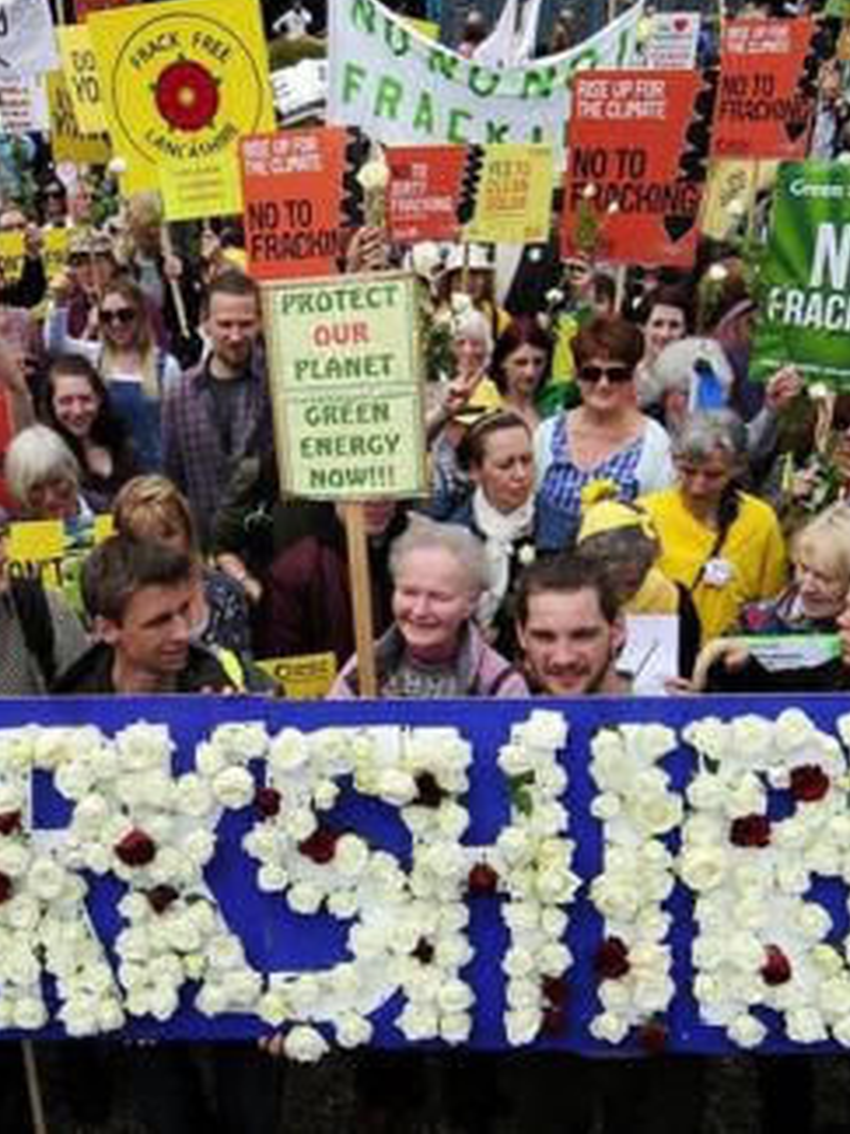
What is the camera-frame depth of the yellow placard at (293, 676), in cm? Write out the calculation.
Edge pixels: (257, 666), (337, 659)
True size parallel to the image plane ~ 24.5 cm
Size in the image = sqrt((337 - 257)**2 + (666 - 659)**2) = 80 px
Focal length ~ 1520 px
Depth = focal length * true size / size in the image = 1520 * 24.5 / 80 = 465.5 cm
